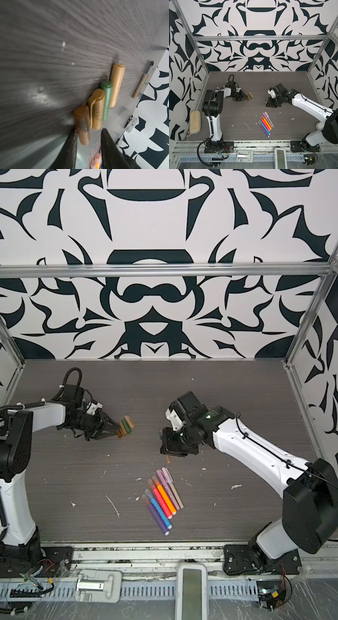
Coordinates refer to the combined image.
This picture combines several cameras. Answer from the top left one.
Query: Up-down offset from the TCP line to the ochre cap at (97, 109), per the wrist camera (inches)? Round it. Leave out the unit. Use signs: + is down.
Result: -1
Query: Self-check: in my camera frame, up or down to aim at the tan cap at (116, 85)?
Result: up
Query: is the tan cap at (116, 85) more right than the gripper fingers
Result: Yes.
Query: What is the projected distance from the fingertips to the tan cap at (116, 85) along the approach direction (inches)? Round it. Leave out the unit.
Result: 1
